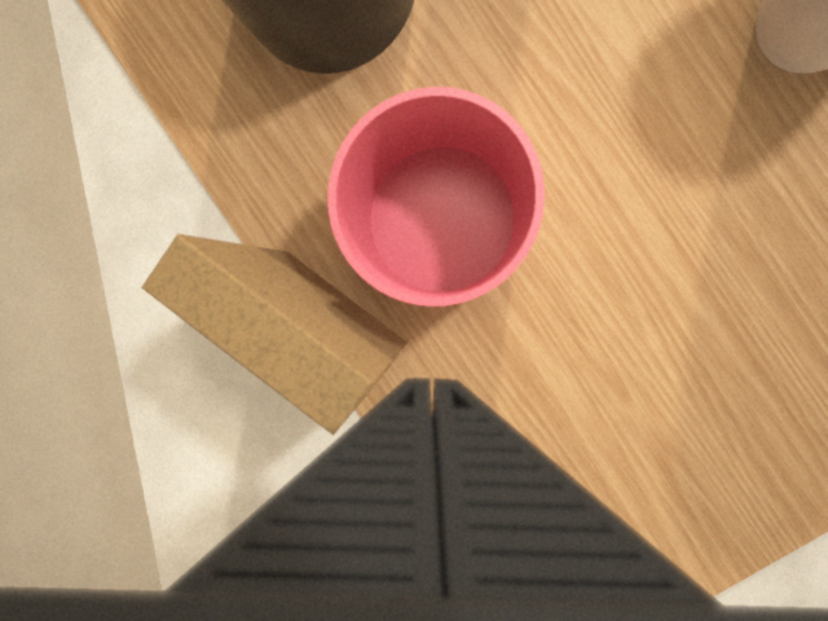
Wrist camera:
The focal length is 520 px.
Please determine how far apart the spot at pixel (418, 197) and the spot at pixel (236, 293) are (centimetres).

~12.1 centimetres.

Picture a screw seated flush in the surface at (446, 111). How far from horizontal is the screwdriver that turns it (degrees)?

~0°.

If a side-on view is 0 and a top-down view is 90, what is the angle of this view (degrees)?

~84°.

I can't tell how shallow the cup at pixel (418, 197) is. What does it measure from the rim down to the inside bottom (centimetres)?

~6.8 centimetres.

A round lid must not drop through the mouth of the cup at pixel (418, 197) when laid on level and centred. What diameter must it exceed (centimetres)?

~7.1 centimetres.

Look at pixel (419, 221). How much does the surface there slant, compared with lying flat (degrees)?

~0°.

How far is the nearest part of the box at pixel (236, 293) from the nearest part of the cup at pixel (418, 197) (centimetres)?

~2.0 centimetres.

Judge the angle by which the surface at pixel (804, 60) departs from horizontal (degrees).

~79°.

